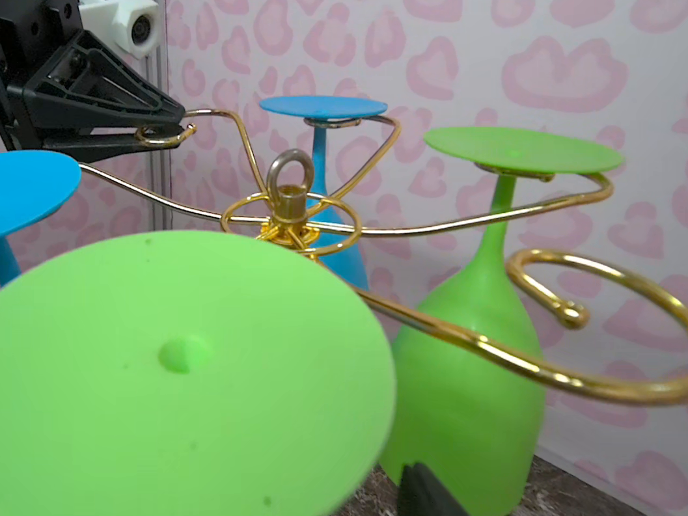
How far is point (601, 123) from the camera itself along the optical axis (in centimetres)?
46.5

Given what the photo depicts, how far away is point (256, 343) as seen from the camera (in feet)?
0.241

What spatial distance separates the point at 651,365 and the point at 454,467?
0.360m

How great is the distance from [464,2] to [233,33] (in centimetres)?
33.1

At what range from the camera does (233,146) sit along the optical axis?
690mm

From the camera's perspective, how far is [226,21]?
63.0 centimetres

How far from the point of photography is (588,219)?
0.493m

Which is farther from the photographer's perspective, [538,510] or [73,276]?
[538,510]

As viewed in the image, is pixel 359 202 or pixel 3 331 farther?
pixel 359 202

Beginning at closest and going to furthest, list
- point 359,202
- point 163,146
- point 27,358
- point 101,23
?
point 27,358 → point 163,146 → point 101,23 → point 359,202

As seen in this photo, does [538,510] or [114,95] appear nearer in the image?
[114,95]

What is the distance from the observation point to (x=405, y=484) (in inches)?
3.43

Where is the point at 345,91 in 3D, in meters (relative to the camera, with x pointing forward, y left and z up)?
(0.574, 0.003, 0.204)

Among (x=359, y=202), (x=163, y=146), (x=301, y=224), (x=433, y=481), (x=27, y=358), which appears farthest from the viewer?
(x=359, y=202)

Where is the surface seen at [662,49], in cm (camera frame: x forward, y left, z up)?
(43.0, -26.4, 16.9)

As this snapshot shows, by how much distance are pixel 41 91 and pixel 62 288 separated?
0.191 metres

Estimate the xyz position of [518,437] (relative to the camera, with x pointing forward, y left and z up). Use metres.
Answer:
(0.238, -0.081, -0.081)

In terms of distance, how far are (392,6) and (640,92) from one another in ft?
0.840

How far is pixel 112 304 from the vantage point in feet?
0.239

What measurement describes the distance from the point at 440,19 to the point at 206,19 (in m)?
0.364

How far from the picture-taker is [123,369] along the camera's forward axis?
0.064 meters

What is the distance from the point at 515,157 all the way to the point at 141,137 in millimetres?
194

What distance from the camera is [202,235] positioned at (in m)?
0.091
